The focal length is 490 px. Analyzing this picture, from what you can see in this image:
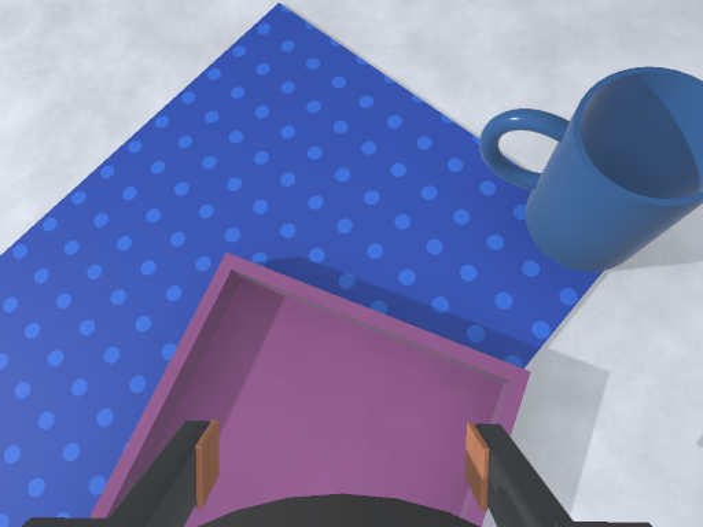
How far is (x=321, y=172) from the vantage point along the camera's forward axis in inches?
12.43

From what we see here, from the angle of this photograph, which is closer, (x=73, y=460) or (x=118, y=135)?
(x=73, y=460)

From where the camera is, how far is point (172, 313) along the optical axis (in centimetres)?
29.6

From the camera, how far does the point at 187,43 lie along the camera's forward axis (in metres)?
0.36

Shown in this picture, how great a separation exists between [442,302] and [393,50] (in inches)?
7.17

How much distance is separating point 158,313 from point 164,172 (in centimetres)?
9.6

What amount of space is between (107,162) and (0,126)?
9.5 centimetres

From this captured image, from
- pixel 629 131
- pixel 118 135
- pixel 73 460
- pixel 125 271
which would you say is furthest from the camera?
pixel 118 135

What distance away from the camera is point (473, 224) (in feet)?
0.97

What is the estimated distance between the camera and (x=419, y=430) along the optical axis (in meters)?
0.26

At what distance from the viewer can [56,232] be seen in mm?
322

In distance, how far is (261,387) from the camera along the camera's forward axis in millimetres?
274

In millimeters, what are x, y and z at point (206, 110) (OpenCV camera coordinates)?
(-99, -105, 340)

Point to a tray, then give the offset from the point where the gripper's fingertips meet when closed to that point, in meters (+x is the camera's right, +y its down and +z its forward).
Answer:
[319,400], offset (-0.015, 0.013, 0.105)

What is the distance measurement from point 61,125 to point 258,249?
0.18 metres

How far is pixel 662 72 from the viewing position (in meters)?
0.21

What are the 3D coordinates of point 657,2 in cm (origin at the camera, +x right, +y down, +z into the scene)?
(20.5, -17.6, 33.3)

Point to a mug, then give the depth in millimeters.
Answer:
(629,147), 264 millimeters

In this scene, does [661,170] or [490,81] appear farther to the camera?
[490,81]
